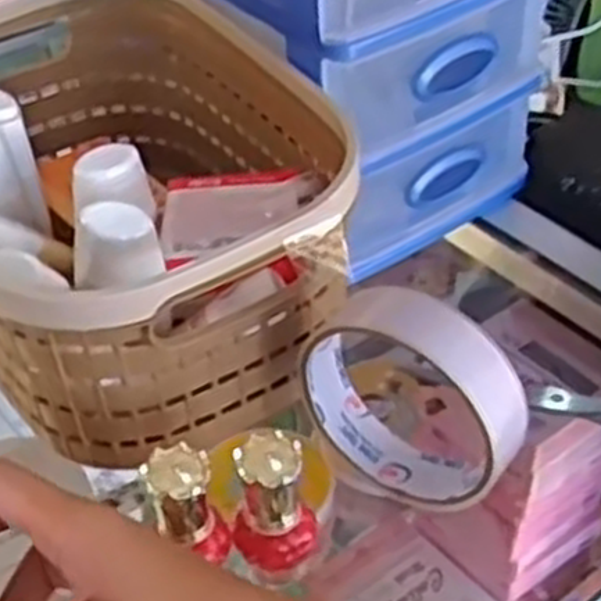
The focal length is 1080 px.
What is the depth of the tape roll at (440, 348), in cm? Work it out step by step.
Opposite edges: (303, 395), (527, 395)
Actual span ≈ 8.2 cm
Apparent span = 527 - 303 = 224 px
Distance = focal length * actual span / apparent span = 1080 * 8.2 / 224 = 39.5 cm
